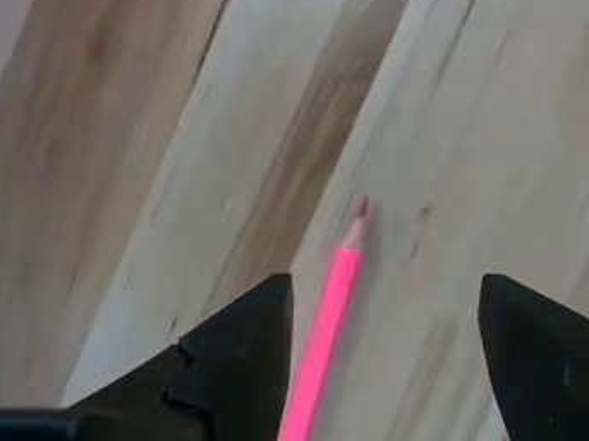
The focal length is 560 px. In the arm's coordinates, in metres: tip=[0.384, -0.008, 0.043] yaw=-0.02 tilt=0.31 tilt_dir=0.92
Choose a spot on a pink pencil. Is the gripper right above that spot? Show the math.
Pink pencil: pixel (316, 345)
Where the gripper would land: (345, 252)
Error right in the picture ≈ -0.008 m
Error up in the picture ≈ -0.027 m
Picture right, in the arm's axes = (cos(yaw), sin(yaw)) = (cos(-0.02), sin(-0.02)) = (1.000, -0.020)
Picture up, in the arm's axes = (-sin(yaw), cos(yaw)) = (0.020, 1.000)
Move = error right × picture right + error up × picture up = -0.008 × (1.000, -0.020) + (-0.027) × (0.020, 1.000) = (-0.009, -0.027) m
Target = tip + move = (0.384, -0.008) + (-0.009, -0.027) = (0.375, -0.035) m
Distance to move = √((-0.009)² + (-0.027)²) = 0.028 m
Lined up (within 0.02 m)? 0.028 ≥ 0.02, so no
